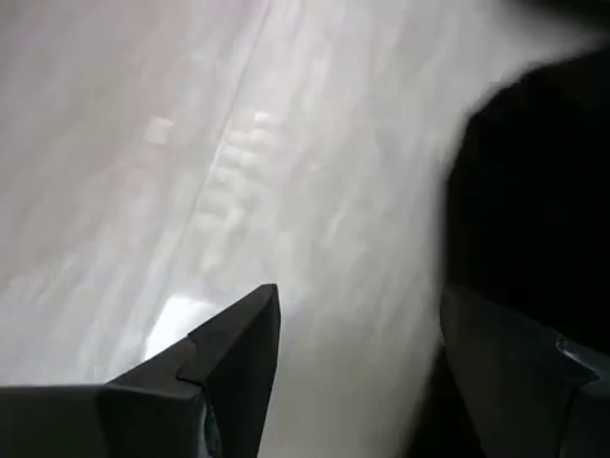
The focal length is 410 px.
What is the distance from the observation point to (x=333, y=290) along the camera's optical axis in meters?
0.155

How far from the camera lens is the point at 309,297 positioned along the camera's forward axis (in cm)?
15.4

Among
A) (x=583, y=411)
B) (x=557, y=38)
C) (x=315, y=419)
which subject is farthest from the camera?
(x=557, y=38)

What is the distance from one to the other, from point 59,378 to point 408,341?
0.123m

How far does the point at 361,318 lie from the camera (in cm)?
15.3

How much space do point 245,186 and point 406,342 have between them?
0.282 feet

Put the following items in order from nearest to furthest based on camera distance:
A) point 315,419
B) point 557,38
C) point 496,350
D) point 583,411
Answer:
point 583,411 → point 496,350 → point 315,419 → point 557,38

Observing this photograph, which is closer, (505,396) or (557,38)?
(505,396)

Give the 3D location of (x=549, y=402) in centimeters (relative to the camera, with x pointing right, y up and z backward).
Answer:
(3.7, -2.6, -6.0)

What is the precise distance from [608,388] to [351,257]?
0.355 feet

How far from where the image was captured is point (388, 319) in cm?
15.4

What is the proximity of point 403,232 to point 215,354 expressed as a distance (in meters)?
0.112

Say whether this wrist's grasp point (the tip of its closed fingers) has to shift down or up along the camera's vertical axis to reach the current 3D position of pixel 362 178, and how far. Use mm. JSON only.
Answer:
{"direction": "up", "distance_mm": 41}

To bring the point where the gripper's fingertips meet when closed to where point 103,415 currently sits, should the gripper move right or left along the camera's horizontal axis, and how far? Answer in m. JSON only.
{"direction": "left", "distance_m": 0.032}

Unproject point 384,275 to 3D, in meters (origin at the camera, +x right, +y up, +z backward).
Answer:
(0.031, -0.018, -0.158)

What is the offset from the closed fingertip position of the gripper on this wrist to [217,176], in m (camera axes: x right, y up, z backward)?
(-0.049, 0.041, -0.055)

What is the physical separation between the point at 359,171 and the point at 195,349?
4.53 inches

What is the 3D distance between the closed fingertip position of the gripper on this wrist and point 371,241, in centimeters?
5.6

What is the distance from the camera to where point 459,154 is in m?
0.175

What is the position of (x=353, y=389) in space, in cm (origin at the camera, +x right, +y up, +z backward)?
(1.8, -5.8, -14.6)

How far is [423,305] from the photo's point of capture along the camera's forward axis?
157mm

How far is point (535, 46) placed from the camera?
0.193 metres

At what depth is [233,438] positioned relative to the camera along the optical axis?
7.1cm

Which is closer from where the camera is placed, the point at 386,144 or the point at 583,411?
the point at 583,411

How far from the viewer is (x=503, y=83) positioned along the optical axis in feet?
0.610

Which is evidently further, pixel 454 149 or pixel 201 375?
pixel 454 149

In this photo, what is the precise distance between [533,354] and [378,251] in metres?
0.096
